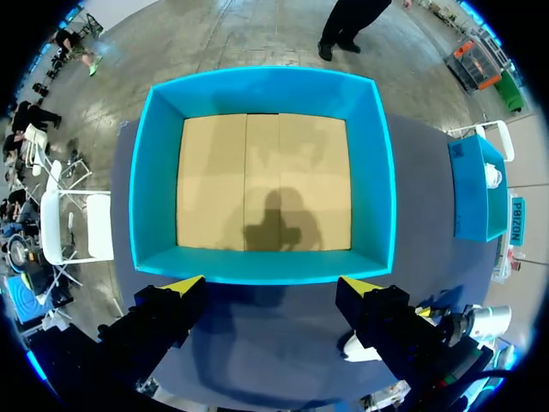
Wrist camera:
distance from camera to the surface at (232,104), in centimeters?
29.9 cm or so.
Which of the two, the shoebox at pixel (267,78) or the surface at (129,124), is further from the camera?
That's the surface at (129,124).
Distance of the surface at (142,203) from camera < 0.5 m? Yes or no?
yes
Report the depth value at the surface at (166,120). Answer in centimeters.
Looks like 26.8 cm.
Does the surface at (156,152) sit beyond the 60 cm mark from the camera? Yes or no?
no
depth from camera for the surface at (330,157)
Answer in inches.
I'd say 13.4 in.
